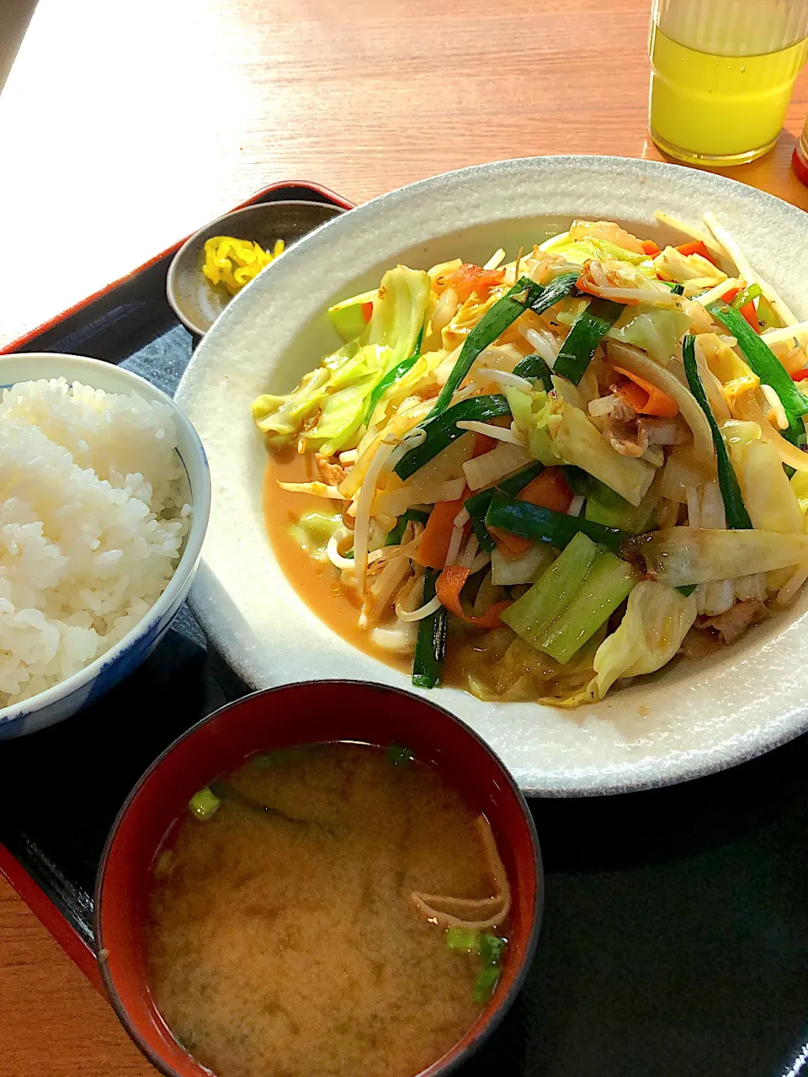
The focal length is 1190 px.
| the cabbage leaf at pixel (351, 368) estimated length (millimetres) | 84 |
| larger physical object the green onion piece at pixel (720, 451) or the yellow pickled radish | green onion piece |
| the small dish at pixel (235, 225) observed depth (millimetres) | 495 |
